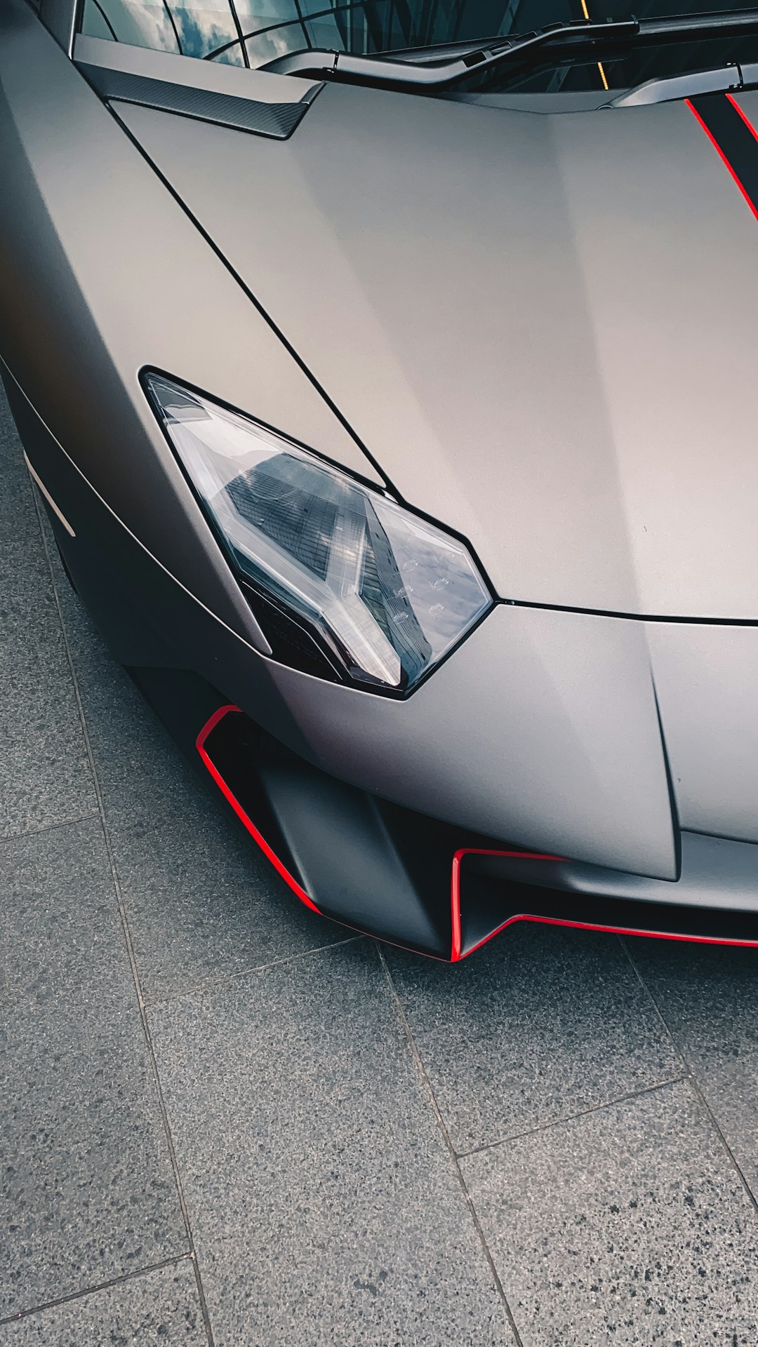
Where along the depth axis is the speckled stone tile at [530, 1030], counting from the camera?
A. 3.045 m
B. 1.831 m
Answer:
B
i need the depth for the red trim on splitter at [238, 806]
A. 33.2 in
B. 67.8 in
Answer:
B
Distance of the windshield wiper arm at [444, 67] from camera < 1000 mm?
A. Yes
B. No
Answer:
B
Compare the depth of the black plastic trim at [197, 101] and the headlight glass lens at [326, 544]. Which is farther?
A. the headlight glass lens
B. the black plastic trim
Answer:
B
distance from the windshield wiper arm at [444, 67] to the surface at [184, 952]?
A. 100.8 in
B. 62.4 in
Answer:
B
